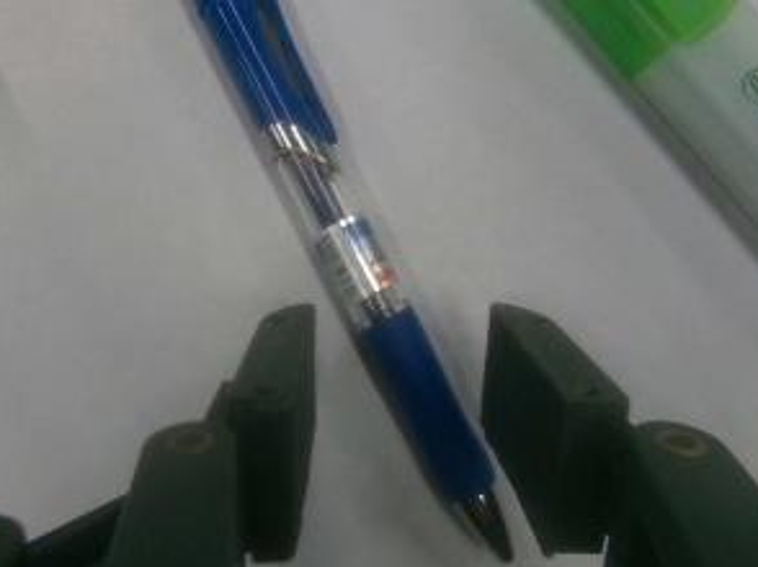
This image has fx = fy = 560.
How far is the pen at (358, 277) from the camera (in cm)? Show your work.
Actual size ≈ 1.3 cm
Edge pixels: (332, 290), (388, 264)
Size in pixels = √((388 − 332)² + (290 − 264)²) = 62 px
Distance = focal length × actual size / size in pixels = 560 × 1.3 / 62 = 11.7 cm
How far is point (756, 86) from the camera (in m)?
0.107
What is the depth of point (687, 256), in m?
0.121
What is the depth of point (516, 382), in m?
0.083
